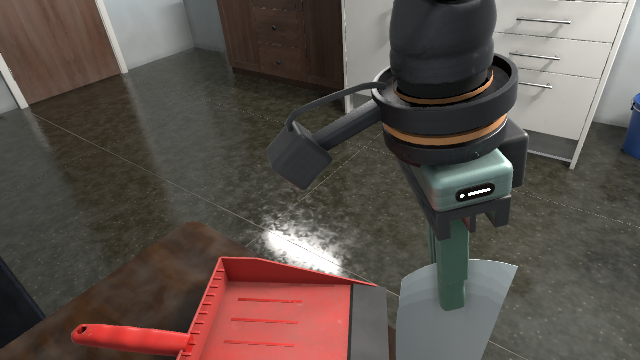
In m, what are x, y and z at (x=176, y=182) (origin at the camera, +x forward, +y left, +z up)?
(1.988, 0.735, -0.013)

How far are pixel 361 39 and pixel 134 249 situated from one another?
157.8 centimetres

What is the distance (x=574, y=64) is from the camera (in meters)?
1.63

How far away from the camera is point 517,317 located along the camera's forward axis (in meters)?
1.22

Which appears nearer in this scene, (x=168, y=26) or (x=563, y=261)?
(x=563, y=261)

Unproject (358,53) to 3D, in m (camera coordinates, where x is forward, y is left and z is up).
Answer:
(2.238, -0.222, 0.729)

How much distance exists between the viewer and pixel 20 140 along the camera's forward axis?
2.52m

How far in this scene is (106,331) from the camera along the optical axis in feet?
1.36

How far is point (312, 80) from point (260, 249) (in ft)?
5.22

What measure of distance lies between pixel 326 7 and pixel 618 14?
1.51 m

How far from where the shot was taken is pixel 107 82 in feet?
10.95

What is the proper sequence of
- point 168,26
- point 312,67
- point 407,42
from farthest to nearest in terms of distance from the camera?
point 168,26 → point 312,67 → point 407,42

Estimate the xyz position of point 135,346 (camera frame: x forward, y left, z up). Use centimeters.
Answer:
(40.5, 19.2, -17.3)

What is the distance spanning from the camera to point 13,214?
1857 mm

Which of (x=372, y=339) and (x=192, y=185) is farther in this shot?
(x=192, y=185)

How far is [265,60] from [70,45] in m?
1.60

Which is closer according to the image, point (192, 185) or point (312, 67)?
point (192, 185)

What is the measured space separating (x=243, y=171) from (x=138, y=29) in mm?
2388

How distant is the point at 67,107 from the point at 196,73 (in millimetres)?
1015

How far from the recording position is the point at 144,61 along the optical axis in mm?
3691

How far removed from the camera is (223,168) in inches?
81.40

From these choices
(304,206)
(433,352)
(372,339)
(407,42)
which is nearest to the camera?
(407,42)

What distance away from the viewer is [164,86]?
10.366 feet
